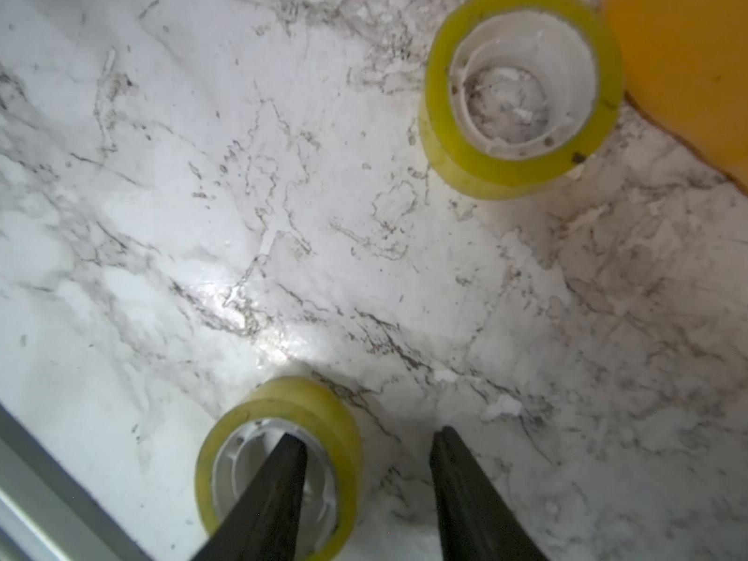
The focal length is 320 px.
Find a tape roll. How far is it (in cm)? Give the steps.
Pixel: (550, 38)
Endpoints: (424, 98), (621, 98)
Span in the image = 621 - 424 = 197 px
Real span: about 4.8 cm
Depth = focal length * real span / span in the image = 320 * 4.8 / 197 = 7.8 cm
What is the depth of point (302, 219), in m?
0.10
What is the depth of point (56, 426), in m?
0.11
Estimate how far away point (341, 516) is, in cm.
8.2
